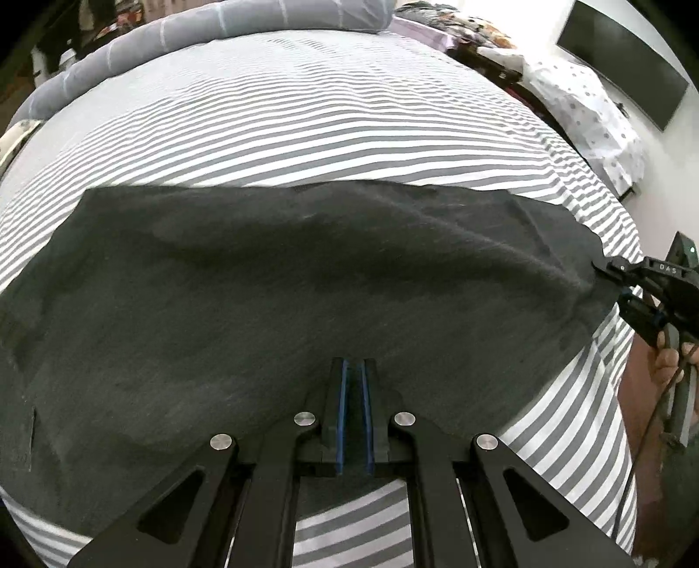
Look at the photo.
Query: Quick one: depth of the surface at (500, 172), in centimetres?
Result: 25.9 cm
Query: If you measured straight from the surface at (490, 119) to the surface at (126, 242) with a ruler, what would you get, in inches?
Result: 20.1 in
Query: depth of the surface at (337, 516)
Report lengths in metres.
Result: 0.096 m
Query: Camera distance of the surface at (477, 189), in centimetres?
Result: 22.9 cm
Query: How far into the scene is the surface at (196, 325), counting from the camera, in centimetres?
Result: 12.0 cm
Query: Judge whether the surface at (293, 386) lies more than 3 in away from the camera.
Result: yes
